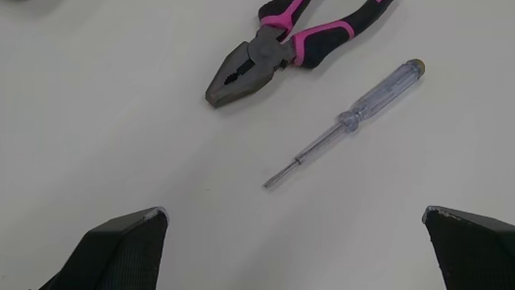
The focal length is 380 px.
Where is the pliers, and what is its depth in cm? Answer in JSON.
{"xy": [250, 68], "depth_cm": 21.4}
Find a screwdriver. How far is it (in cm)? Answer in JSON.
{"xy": [406, 75], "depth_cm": 23.7}
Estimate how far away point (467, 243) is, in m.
0.08
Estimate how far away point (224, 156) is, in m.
0.22
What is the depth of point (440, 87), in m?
0.25
